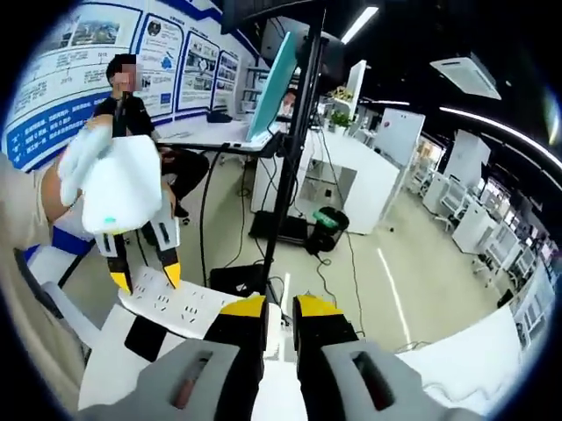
### Looking from the camera, how much further away is the surface at (x=418, y=183) than the surface at (x=182, y=132)?
A: 10 ft
B: 18 ft
C: 34 ft
A

### Along the viewing direction, how far away is the surface at (x=379, y=141)?
A: 11 ft
B: 7 ft
B

### Of the surface at (x=353, y=148) and the surface at (x=211, y=249), is the latter farther from the camera?
A: Yes
B: No
B

### Looking at this photo, what's the depth of the surface at (x=261, y=180) in feet? Round it.
5 ft.

### Give an estimate of the distance between the surface at (x=418, y=183) and the surface at (x=261, y=180).
A: 8 ft
B: 13 ft
C: 20 ft
B

### is the surface at (x=290, y=344) further away than 0.32 ft from cam
A: No
B: Yes
B

